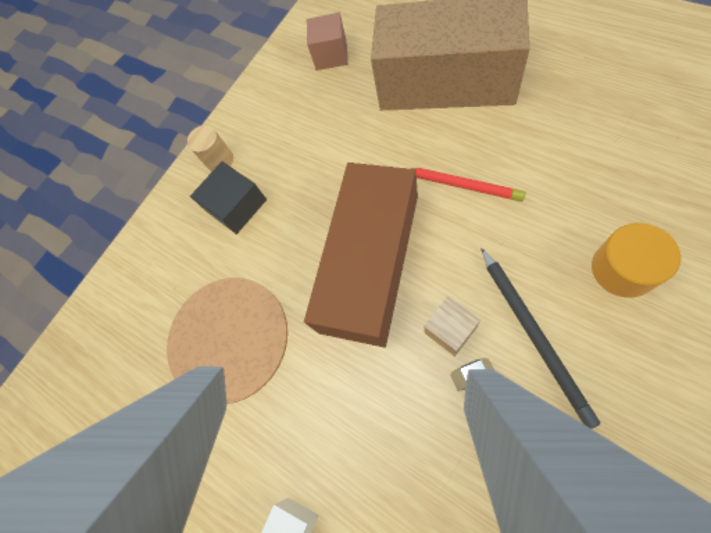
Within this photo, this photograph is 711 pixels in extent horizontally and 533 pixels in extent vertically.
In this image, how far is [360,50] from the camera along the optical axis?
42.5 centimetres

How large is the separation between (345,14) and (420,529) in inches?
18.32

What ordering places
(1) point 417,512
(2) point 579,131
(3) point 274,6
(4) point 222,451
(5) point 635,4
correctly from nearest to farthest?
(1) point 417,512, (4) point 222,451, (2) point 579,131, (5) point 635,4, (3) point 274,6

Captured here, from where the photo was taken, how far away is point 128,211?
118.9 centimetres

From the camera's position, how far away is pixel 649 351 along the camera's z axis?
0.950 feet

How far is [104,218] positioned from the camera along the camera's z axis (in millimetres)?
1196

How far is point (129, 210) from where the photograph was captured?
1.190m

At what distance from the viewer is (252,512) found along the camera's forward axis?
29.9 cm

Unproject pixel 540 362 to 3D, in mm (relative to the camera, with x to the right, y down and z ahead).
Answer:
(129, 67, 299)

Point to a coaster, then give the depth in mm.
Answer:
(229, 335), 342 mm

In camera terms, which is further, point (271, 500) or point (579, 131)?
point (579, 131)

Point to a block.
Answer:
(364, 254)

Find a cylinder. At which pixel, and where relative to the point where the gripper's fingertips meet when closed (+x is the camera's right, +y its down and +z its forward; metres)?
(635, 260), offset (0.185, -0.042, 0.144)

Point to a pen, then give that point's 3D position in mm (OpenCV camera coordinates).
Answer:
(542,343), at (128, 53, 294)

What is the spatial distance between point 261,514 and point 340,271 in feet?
0.579

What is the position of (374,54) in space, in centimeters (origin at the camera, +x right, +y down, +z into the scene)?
(1.5, -16.7, 33.9)

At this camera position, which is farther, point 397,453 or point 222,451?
point 222,451

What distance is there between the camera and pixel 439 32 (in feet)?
1.100

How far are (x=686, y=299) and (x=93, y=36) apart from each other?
181.7 cm

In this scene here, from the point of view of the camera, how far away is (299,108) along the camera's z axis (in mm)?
414

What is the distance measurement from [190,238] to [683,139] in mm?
413
